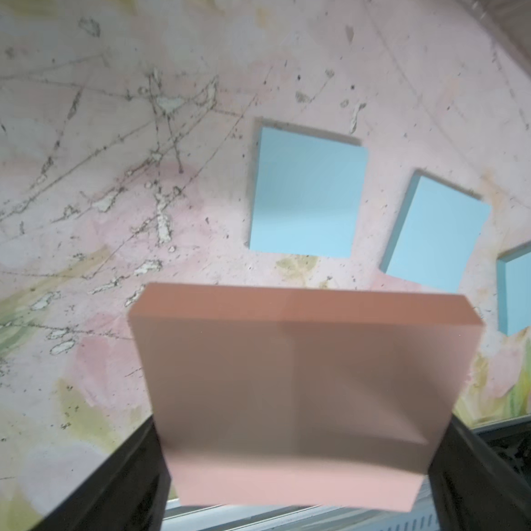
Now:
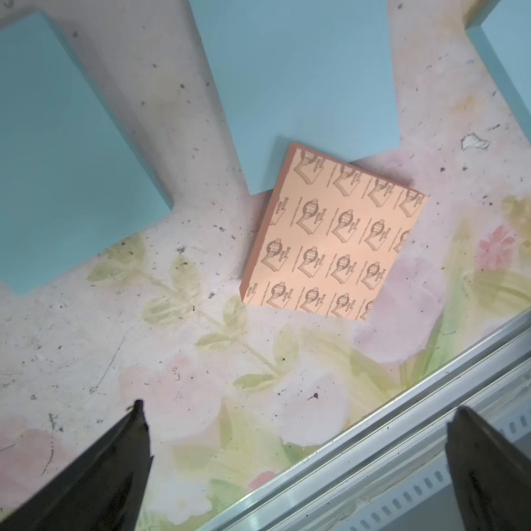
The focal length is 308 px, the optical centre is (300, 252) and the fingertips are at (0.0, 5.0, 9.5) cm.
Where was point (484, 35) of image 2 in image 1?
[504, 267]
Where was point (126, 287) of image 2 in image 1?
[289, 280]
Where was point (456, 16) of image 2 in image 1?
[495, 251]
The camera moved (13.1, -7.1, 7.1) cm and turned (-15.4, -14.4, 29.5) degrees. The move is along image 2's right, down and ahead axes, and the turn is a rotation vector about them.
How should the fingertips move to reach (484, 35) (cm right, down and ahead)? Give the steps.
Same point in image 1: (504, 267)
Lens distortion: small
With the camera's turn undone = (504, 267) rotated by (15.4, 14.4, -29.5) degrees = (611, 16)
Shift in x = 611 - 484 = 127 px
Pixels from centre = 611 - 300 = 311 px
Depth = (focal length × move right - pixels from centre × move ahead) / shift = (308 × 13.1 - 311 × 7.1) / 127 = (4034.8 - 2208.1) / 127 = 1826.7 / 127 = 14.4 cm
Right of the camera ≈ 8.7 cm
Down from the camera ≈ -9.6 cm
Offset = (right, down, depth) - fingertips = (8.7, -9.6, 14.4) - (0.0, 5.0, 9.5) = (8.7, -14.6, 4.9) cm
Between the fingers? no
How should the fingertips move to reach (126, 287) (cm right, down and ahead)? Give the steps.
Same point in image 1: (289, 280)
Lens distortion: small
With the camera's turn undone = (289, 280) rotated by (15.4, 14.4, -29.5) degrees = (359, 181)
Shift in x = 359 - 126 = 233 px
Pixels from centre = 359 - 300 = 59 px
Depth = (focal length × move right - pixels from centre × move ahead) / shift = (308 × 13.1 - 59 × 7.1) / 233 = (4034.8 - 418.9) / 233 = 3615.9 / 233 = 15.5 cm
Right of the camera = (x - centre x) × depth / focal length = (126 - 300) × 15.5 / 308 = -8.8 cm
Down from the camera = (y - centre y) × depth / focal length = (287 - 252) × 15.5 / 308 = 1.8 cm
Offset = (right, down, depth) - fingertips = (-8.8, 1.8, 15.5) - (0.0, 5.0, 9.5) = (-8.8, -3.2, 6.0) cm
Between the fingers? no
